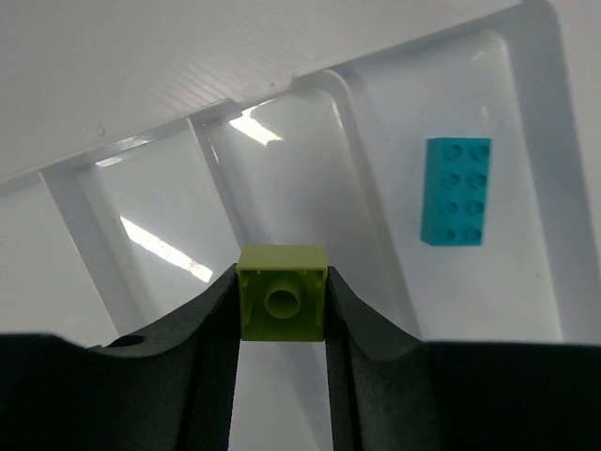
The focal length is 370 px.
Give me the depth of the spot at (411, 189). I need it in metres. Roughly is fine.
0.22

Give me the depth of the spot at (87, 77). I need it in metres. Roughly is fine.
0.20

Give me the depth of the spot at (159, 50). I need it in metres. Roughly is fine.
0.20

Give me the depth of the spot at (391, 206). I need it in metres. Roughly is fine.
0.22

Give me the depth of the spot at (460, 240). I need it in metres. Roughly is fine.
0.21

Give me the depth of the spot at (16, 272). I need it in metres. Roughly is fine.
0.22

